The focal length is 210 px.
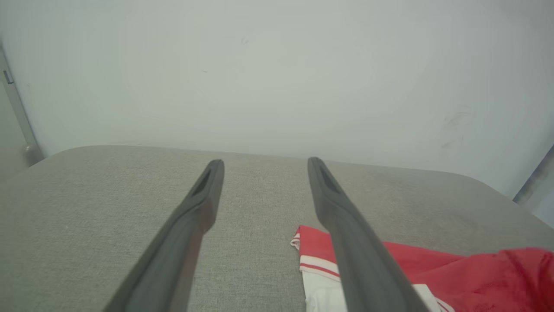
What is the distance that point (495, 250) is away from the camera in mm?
319

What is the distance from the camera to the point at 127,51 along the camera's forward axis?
22.13 inches

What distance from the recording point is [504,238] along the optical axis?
0.349 m

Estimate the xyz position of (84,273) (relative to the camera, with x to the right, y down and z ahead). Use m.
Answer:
(-0.207, 0.136, 0.216)

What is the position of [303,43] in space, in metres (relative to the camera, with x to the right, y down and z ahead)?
(0.075, -0.291, 0.585)

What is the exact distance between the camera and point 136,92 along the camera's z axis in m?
0.610

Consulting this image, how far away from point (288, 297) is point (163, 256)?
0.220m

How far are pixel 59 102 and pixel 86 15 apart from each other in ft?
0.905

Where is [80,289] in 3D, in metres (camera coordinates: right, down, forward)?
(-0.199, 0.145, 0.202)

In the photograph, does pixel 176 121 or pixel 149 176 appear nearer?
pixel 149 176

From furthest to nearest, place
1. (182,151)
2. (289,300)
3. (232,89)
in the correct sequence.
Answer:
1. (232,89)
2. (182,151)
3. (289,300)

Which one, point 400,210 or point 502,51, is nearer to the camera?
point 400,210

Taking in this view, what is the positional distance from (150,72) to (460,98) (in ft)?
3.211

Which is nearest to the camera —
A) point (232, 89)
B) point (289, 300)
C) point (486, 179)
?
point (289, 300)

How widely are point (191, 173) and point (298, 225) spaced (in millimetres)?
226

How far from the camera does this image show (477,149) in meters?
0.782

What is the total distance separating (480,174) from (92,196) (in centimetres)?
124.1

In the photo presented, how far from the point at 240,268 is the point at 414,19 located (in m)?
0.743

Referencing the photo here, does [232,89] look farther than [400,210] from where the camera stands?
Yes

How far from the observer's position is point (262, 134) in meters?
0.691

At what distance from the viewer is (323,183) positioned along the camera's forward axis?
0.087 metres

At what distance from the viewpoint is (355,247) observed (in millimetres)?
62

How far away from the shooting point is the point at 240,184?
39.0 centimetres
